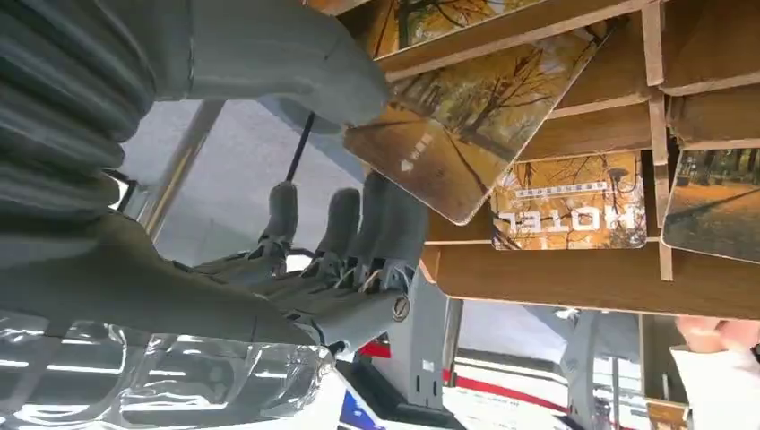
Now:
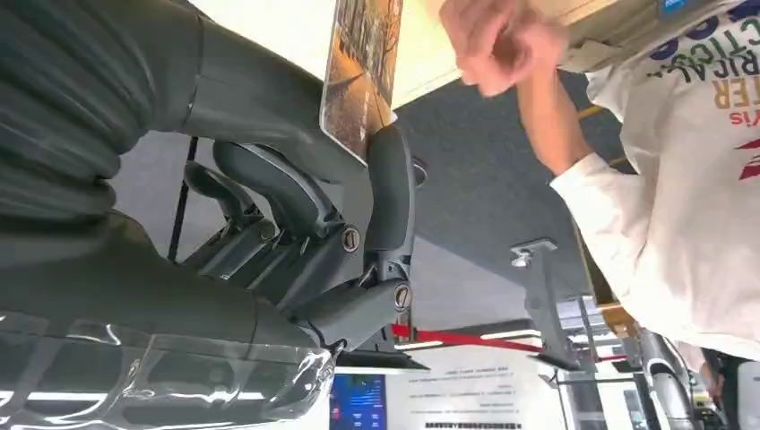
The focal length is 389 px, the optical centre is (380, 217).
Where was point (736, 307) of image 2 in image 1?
out of view
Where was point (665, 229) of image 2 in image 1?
out of view
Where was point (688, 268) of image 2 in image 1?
out of view
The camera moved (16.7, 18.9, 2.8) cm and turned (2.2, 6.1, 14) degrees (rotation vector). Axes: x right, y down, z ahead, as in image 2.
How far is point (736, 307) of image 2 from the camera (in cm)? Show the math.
Match in image 1: out of view, so can't triangulate
Depth ≈ 48.9 cm
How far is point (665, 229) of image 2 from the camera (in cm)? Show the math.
Match in image 1: out of view, so can't triangulate
Depth ≈ 53.6 cm
